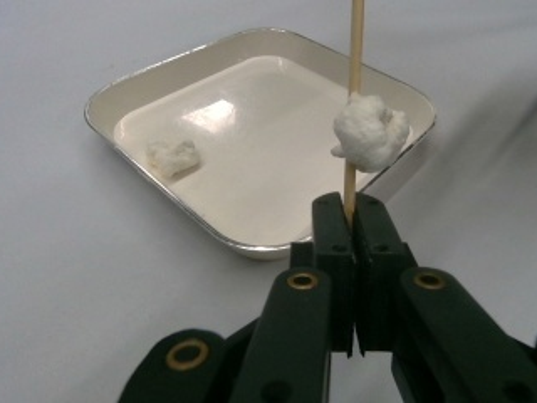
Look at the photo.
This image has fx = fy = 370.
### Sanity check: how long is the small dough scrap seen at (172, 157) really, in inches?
about 1.0 in

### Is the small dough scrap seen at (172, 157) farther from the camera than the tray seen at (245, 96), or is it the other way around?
the tray

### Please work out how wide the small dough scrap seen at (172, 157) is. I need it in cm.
about 1.5 cm

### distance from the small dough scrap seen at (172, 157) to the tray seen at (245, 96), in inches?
about 3.0 in

